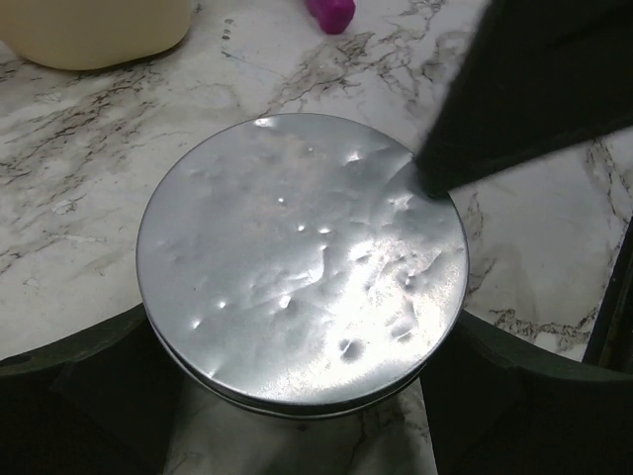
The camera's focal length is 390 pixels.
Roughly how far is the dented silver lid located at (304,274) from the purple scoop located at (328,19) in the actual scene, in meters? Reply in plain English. In the real scene, the dented silver lid located at (304,274) and the purple scoop located at (328,19) are separated by 0.23 m, point to point.
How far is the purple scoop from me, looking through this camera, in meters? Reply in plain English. The distance from the camera to the purple scoop is 0.26 m.
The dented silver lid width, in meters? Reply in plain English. Side to side, the width of the dented silver lid is about 0.08 m.
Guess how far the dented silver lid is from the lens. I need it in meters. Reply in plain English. The camera sees the dented silver lid at a depth of 0.09 m.
